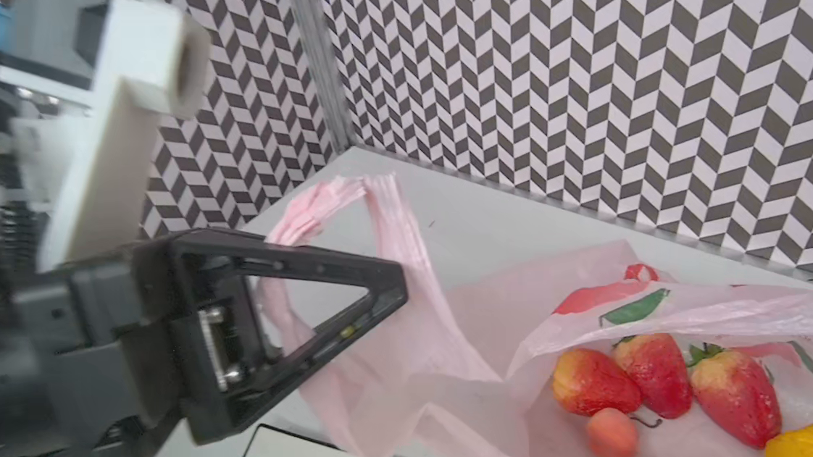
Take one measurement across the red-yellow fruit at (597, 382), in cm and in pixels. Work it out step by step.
Physical size ≈ 6.3 cm
Edge pixels: (552, 382), (632, 382)
Apparent size = 632 - 552 = 80 px
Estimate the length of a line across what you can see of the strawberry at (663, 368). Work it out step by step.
Physical size ≈ 4.2 cm
Edge pixels: (638, 387), (682, 355)
Apparent size = √((682 - 638)² + (387 - 355)²) = 54 px
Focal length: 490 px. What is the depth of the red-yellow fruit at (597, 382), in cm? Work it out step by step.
Distance from the camera = focal length × physical size / apparent size = 490 × 6.3 / 80 = 38.6 cm
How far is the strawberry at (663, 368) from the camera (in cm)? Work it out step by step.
Distance from the camera = focal length × physical size / apparent size = 490 × 4.2 / 54 = 38.1 cm
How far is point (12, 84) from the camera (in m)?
0.152
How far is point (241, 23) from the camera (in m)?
0.639
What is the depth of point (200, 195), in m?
0.673
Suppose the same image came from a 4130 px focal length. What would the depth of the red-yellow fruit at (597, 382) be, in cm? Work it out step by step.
Distance from the camera = focal length × physical size / apparent size = 4130 × 6.3 / 80 = 325.2 cm
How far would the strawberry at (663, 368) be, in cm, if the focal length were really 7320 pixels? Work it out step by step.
Distance from the camera = focal length × physical size / apparent size = 7320 × 4.2 / 54 = 569.3 cm
